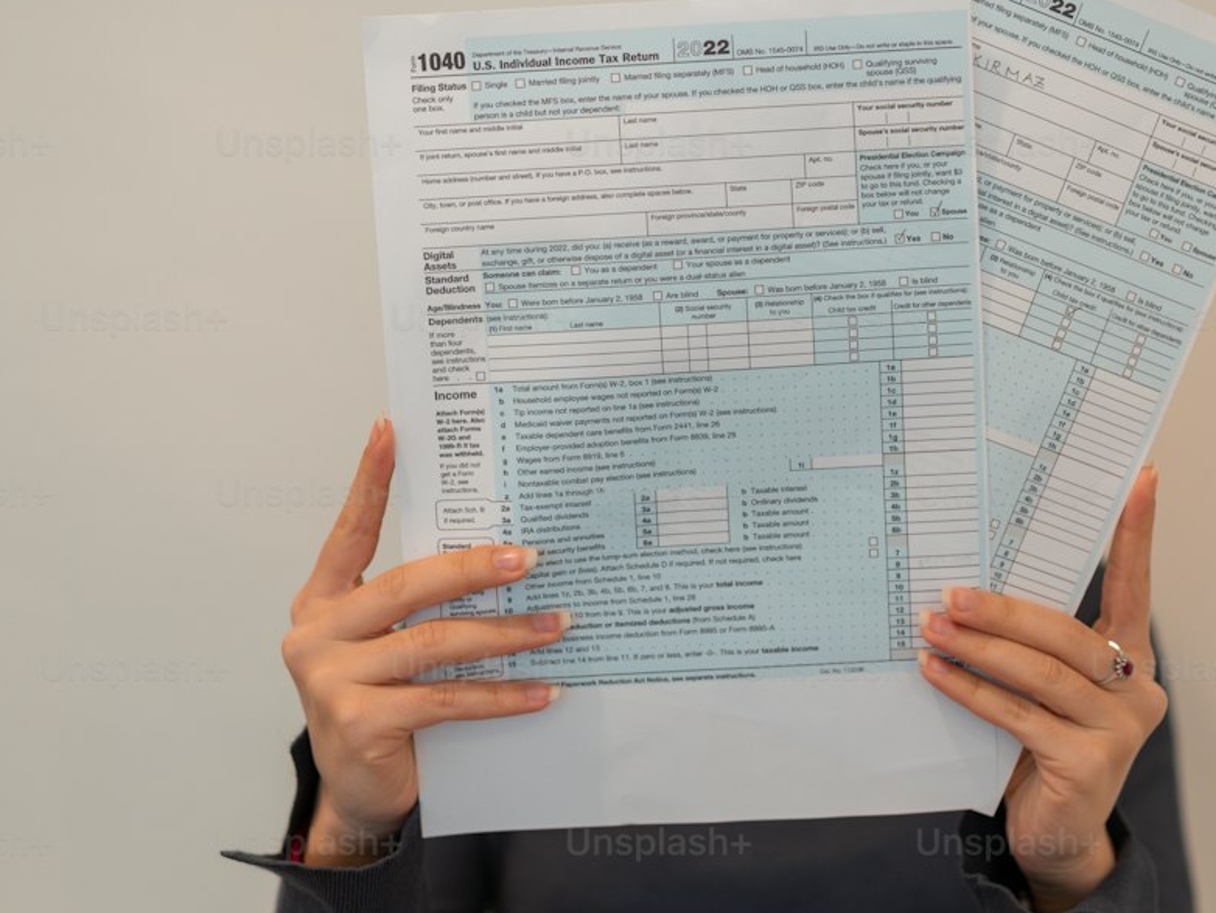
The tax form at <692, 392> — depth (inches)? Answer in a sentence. The tax form at <692, 392> sits 26.0 inches from the camera.
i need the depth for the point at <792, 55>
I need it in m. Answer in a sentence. Looking through the camera, the point at <792, 55> is about 0.649 metres away.
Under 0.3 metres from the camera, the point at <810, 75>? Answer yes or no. No.
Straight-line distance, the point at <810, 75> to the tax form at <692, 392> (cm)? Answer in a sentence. The actual distance between the point at <810, 75> and the tax form at <692, 392> is close to 11.3 centimetres.
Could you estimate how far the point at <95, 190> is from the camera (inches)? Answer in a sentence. The point at <95, 190> appears at a camera distance of 39.6 inches.
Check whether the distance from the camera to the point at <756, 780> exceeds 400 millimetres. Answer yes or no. Yes.
